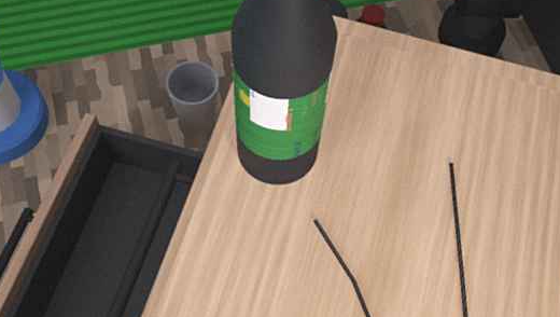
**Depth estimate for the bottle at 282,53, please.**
358 mm.

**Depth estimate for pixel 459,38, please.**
970 mm.

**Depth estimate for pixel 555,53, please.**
973 mm.

